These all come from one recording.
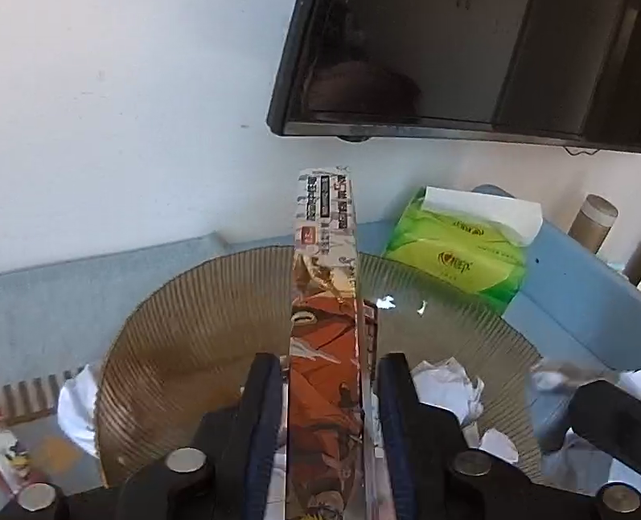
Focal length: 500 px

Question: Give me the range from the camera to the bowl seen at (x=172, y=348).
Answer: 27.2 centimetres

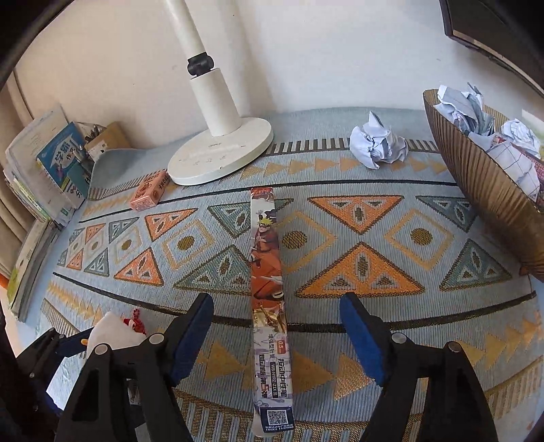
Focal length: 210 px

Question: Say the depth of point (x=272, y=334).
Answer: 10.3 centimetres

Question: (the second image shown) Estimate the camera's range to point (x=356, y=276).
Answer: 12.9 centimetres

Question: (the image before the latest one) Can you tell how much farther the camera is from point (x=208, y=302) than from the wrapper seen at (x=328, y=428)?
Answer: 19.1 centimetres

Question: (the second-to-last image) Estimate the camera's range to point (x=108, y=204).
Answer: 35.1 centimetres

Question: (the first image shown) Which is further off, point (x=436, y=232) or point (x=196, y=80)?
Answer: Point (x=436, y=232)

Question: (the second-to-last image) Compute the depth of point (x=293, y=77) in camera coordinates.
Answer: 25.6 centimetres

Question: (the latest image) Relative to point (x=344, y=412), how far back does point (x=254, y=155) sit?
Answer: 14.5 centimetres

